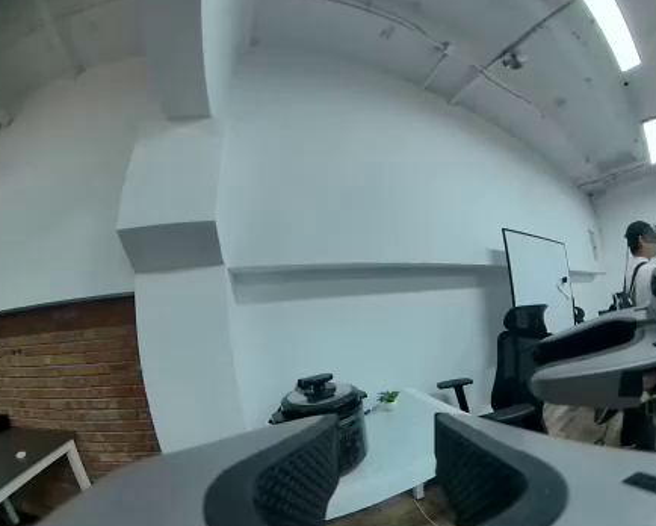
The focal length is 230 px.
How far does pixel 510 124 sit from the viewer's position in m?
1.884

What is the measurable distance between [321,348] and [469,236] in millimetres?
1216

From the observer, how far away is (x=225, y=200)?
1.063 meters

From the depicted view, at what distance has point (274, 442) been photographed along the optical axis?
6.8 centimetres

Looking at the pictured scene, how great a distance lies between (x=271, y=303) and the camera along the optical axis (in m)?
1.151

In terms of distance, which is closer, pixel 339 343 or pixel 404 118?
pixel 339 343

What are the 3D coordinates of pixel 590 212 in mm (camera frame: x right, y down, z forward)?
(4598, -1226, 2492)

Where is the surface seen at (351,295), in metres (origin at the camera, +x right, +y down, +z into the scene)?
(0.126, 0.178, 1.251)

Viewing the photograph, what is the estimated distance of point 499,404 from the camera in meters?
0.957

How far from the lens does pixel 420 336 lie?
127.9cm

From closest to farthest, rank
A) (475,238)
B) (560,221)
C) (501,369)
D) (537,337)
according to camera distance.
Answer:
1. (537,337)
2. (501,369)
3. (475,238)
4. (560,221)

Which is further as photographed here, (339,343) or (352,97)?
(352,97)

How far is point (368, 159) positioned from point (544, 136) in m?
2.524

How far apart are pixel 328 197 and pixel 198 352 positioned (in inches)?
36.24

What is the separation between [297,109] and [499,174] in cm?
176.8

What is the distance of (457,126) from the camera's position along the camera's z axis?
168.8cm

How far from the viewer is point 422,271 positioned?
1399 mm

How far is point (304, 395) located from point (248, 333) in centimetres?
56.7

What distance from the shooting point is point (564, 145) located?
6.103ft

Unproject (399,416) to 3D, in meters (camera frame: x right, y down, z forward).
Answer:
(0.275, 0.639, 0.780)

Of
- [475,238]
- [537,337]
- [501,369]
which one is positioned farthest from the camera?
[475,238]

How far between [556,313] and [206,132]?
2.632 meters

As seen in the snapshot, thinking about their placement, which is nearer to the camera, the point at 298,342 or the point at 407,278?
the point at 298,342
